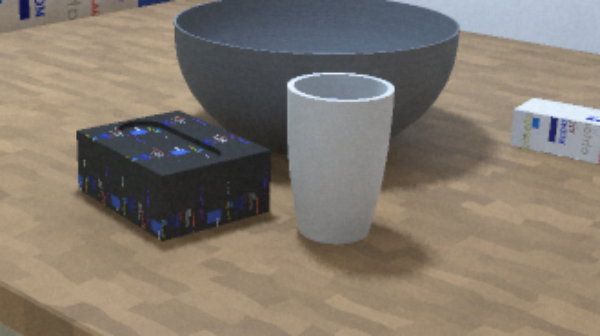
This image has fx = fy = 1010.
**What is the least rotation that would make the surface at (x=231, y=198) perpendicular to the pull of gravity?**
~90°

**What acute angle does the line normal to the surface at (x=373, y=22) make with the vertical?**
~83°

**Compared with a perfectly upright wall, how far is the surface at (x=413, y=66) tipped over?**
~4°

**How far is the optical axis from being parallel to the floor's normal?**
~70°

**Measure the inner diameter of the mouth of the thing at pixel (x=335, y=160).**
~2.4 inches

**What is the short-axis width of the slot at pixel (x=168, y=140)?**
~1.4 inches

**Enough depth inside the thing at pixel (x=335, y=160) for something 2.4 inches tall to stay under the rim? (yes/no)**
yes

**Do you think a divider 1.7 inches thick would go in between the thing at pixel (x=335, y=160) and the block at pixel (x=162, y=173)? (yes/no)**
no

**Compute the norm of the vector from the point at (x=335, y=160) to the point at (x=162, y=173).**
~4.4 inches

